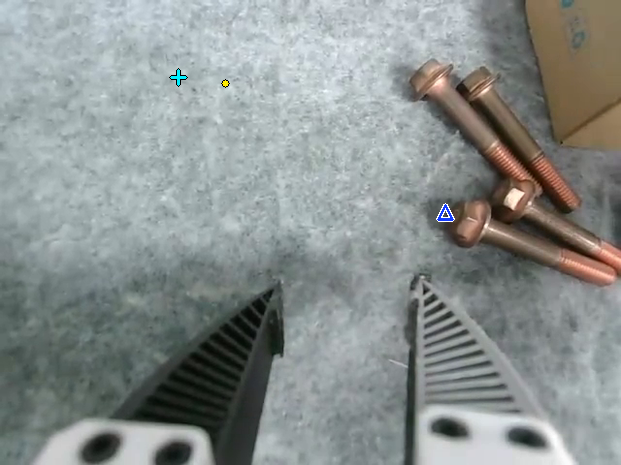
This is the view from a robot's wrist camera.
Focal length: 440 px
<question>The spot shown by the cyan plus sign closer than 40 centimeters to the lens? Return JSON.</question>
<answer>{"answer": true}</answer>
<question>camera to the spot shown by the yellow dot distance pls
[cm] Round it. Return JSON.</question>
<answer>{"answer_cm": 18}</answer>
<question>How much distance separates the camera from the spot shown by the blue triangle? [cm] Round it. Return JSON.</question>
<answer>{"answer_cm": 18}</answer>
